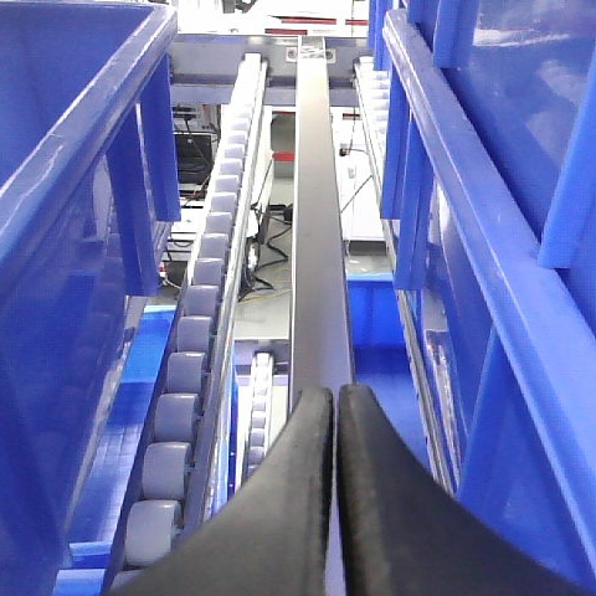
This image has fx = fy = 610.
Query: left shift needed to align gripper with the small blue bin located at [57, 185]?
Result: Yes.
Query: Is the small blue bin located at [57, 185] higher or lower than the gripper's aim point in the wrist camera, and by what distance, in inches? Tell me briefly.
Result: Approximately 0.8 inches up.
